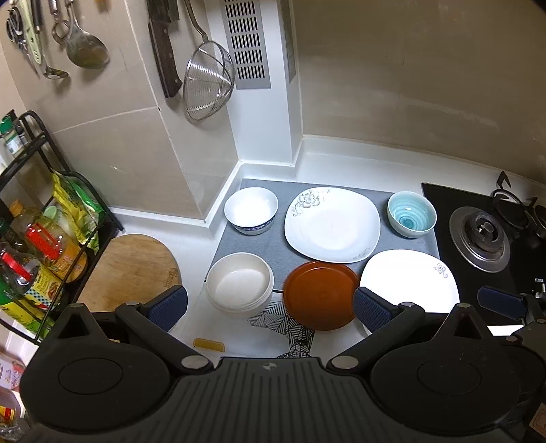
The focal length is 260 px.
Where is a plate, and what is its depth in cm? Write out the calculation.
Pixel: (334, 225)
Edge pixels: (285, 219), (380, 230)
Apparent size = sqrt((380 - 285)^2 + (230 - 219)^2) = 96 px
True size ≈ 20.6 cm
Depth = focal length * true size / apparent size = 260 * 20.6 / 96 = 55.8 cm
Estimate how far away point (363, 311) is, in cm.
12.6
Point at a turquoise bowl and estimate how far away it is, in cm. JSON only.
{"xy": [412, 216], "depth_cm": 54.4}
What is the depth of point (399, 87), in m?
0.522
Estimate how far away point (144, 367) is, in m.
0.053
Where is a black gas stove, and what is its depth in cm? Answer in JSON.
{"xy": [488, 240], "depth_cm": 44.0}
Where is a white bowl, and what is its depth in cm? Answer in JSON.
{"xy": [251, 210], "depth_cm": 56.6}
